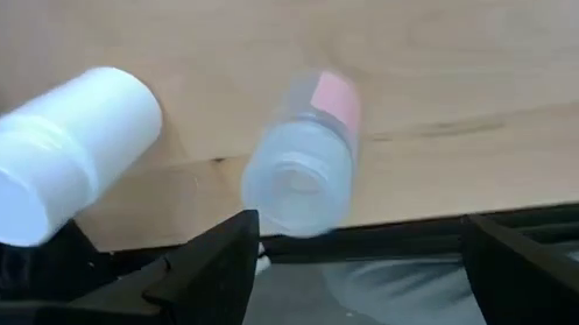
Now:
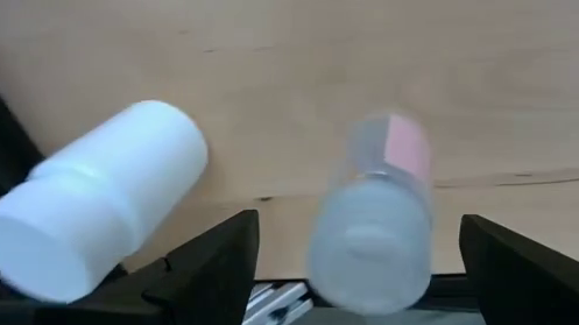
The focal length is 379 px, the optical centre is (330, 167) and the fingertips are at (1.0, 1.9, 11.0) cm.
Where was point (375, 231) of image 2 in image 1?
[298, 160]
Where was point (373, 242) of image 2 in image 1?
[301, 174]
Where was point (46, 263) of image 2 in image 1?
[10, 211]
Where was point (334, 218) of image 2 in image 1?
[266, 152]
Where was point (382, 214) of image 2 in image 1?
[304, 146]
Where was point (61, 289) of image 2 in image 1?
[17, 233]
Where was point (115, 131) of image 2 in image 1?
[72, 92]
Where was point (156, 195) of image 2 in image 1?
[114, 151]
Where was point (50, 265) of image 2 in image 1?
[14, 212]
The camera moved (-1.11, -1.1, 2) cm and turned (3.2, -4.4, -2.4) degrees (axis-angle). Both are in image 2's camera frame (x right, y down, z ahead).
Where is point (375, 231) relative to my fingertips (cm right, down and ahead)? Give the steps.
Match in image 1: (298, 160)
Lens distortion: small
Corrected for the turn = (298, 160) rotated by (-3.2, 4.4, 2.4) degrees = (327, 180)
Parallax in y = 180 - 231 = -51 px
Pixels from centre = 180 - 167 = 13 px
Depth = (focal length * move down - pixels from centre * move ahead) / parallax = (379 * (-1.1) - 13 * 2) / (-51) = (-416.9 - 26) / (-51) = -442.9 / (-51) = 8.7 cm
Right of the camera = (x - centre x) * depth / focal length = (375 - 330) * 8.7 / 379 = 1.0 cm
Down from the camera = (y - centre y) * depth / focal length = (231 - 167) * 8.7 / 379 = 1.5 cm
Offset = (right, down, depth) - fingertips = (1.0, 1.5, 8.7) - (1.0, 1.9, 11.0) = (0.0, -0.4, -2.3) cm
Would closing now pinch that exact spot? maybe
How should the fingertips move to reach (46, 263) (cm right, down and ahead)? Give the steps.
Match in image 1: (10, 211)
Lens distortion: small
Corrected for the turn = (10, 211) rotated by (-3.2, 4.4, 2.4) degrees = (53, 217)
Parallax in y = 217 - 263 = -46 px
Pixels from centre = 217 - 167 = 50 px
Depth = (focal length * move down - pixels from centre * move ahead) / parallax = (379 * (-1.1) - 50 * 2) / (-46) = (-416.9 - 100) / (-46) = -516.9 / (-46) = 11.2 cm
Right of the camera = (x - centre x) * depth / focal length = (46 - 330) * 11.2 / 379 = -8.4 cm
Down from the camera = (y - centre y) * depth / focal length = (263 - 167) * 11.2 / 379 = 2.8 cm
Offset = (right, down, depth) - fingertips = (-8.4, 2.8, 11.2) - (1.0, 1.9, 11.0) = (-9.4, 0.9, 0.2) cm
Would closing now pinch that exact spot? no
